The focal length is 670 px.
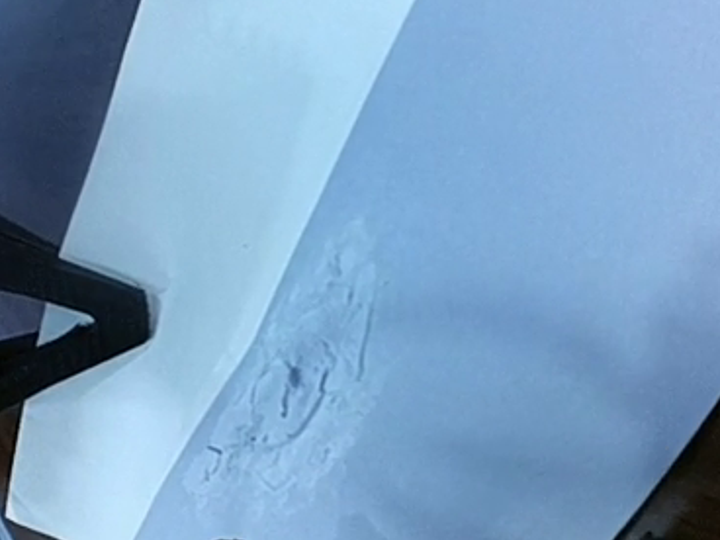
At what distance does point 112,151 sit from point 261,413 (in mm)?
81

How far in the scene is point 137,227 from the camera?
0.172 metres

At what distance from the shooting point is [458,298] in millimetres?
122

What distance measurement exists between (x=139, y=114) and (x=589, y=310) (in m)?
0.126

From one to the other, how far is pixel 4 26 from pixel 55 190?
22.7 centimetres

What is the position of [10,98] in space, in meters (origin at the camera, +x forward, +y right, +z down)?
(0.360, -0.216, -0.100)

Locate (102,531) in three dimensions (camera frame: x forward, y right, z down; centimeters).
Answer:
(18.9, -8.2, 8.3)

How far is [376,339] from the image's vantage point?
13.4cm

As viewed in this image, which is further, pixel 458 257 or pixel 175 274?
pixel 175 274

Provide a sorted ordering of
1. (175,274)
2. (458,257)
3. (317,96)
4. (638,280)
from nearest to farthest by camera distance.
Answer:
(638,280) → (458,257) → (317,96) → (175,274)

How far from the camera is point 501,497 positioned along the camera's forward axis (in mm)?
111

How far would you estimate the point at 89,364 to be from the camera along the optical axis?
0.173 metres

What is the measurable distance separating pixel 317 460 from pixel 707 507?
0.083 m

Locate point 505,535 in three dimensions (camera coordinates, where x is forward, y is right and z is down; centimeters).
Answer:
(11.0, 2.5, 4.7)

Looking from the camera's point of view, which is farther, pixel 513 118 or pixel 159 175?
pixel 159 175

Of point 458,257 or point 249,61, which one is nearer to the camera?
point 458,257

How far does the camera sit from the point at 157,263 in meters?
0.174

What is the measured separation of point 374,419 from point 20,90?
1.061ft

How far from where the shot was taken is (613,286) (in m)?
0.102

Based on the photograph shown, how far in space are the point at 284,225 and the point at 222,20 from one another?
5.5 cm

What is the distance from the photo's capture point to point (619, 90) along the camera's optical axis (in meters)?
0.104

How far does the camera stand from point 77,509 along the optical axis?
7.34 inches

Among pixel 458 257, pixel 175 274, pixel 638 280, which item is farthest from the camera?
pixel 175 274
